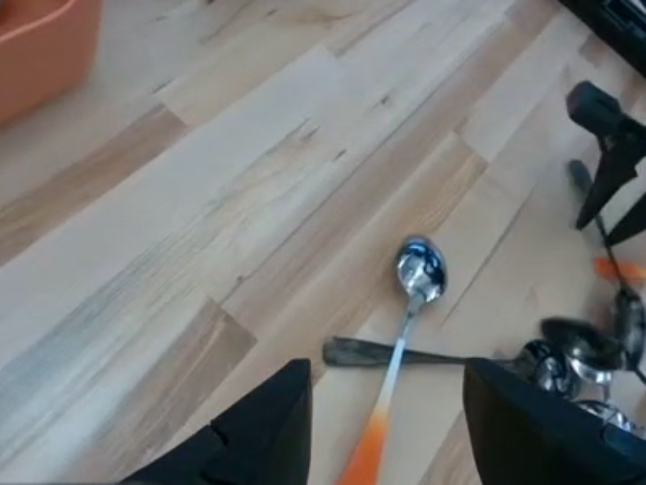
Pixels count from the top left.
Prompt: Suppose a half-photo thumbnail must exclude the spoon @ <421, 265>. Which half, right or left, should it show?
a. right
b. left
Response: b

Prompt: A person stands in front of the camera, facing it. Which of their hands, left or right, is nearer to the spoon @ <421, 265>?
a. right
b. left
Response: b

